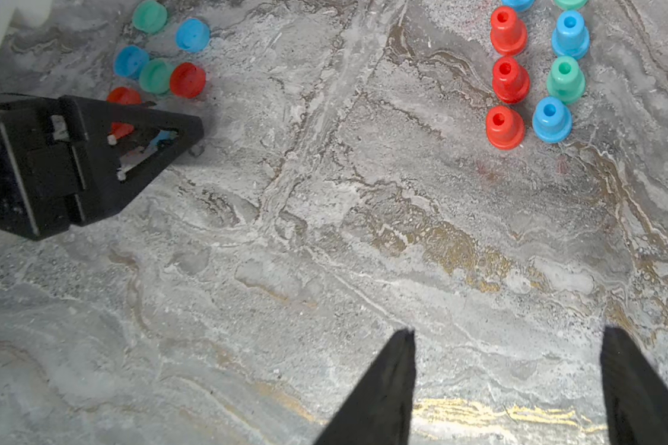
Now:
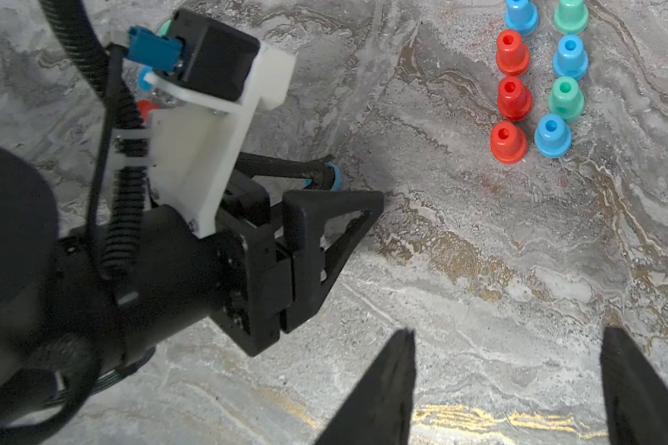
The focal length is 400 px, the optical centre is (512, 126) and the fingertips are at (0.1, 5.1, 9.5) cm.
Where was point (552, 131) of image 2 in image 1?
[550, 116]
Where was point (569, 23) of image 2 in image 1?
out of view
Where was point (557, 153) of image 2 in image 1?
[557, 138]
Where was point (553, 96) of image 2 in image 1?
[552, 77]
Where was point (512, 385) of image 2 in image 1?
[512, 379]
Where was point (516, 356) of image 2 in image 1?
[515, 349]
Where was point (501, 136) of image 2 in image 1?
[496, 121]
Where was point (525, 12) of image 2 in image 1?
out of view
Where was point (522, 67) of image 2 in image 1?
[519, 46]
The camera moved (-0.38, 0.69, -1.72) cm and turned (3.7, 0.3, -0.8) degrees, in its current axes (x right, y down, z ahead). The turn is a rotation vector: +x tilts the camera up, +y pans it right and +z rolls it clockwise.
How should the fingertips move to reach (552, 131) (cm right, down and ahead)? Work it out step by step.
In image 1: (550, 116)
Lens distortion: small, but non-square pixels can throw off triangulation
Estimated depth ≈ 26.6 cm
Right of the camera = (x - centre x) · depth / focal length = (552 - 512) · 26.6 / 400 = 2.7 cm
Down from the camera = (y - centre y) · depth / focal length = (131 - 126) · 26.6 / 400 = 0.3 cm
From the fingertips = (right, down, depth) - fingertips = (2.7, 0.3, 26.6) - (0.1, 5.1, 9.5) = (2.6, -4.8, 17.1) cm
Between the fingers? no
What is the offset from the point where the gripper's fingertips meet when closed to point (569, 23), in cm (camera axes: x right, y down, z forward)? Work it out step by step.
In image 1: out of view, so can't triangulate
Estimated depth ≈ 29.9 cm
Right of the camera ≈ 4.3 cm
Down from the camera ≈ -7.2 cm
From the fingertips = (right, down, depth) - fingertips = (4.3, -7.2, 29.9) - (0.1, 5.1, 9.5) = (4.2, -12.3, 20.4) cm
Between the fingers? no
